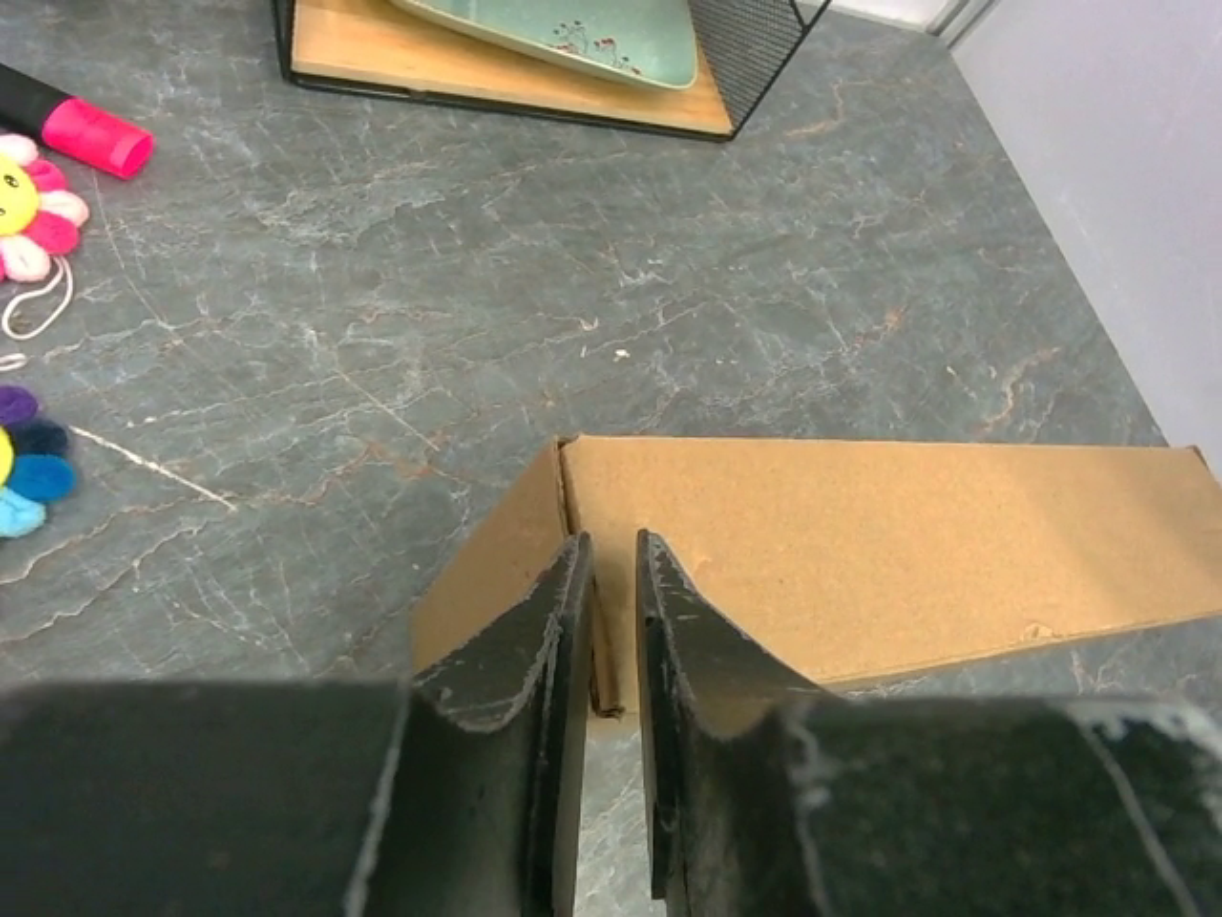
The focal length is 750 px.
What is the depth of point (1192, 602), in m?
0.229
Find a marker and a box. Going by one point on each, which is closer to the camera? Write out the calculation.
Marker: pixel (35, 109), depth ≈ 31.6 cm
Box: pixel (875, 562), depth ≈ 18.1 cm
Depths: 18.1 < 31.6
Closer to the camera: box
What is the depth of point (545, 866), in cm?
7.1
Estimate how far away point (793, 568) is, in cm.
17.0
